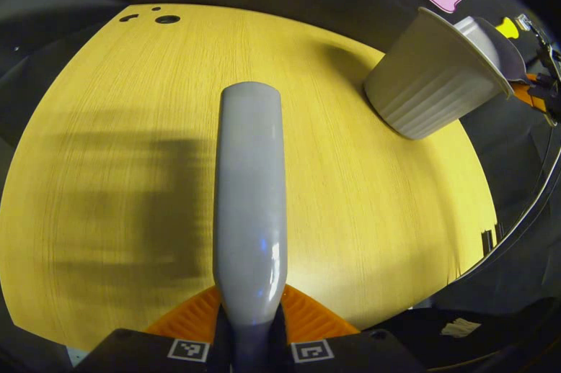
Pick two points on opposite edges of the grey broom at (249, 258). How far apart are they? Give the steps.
Actual span ≈ 3.3 cm
Edge pixels: (213, 258), (287, 258)
Apparent span = 287 - 213 = 74 px
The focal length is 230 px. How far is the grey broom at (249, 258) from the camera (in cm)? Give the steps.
Distance from the camera = focal length × actual span / apparent span = 230 × 3.3 / 74 = 10.3 cm
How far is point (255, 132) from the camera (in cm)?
11.4
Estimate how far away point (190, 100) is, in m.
0.23
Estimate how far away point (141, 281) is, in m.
0.15
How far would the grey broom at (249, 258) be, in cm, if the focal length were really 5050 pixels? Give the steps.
Distance from the camera = focal length × actual span / apparent span = 5050 × 3.3 / 74 = 225.2 cm
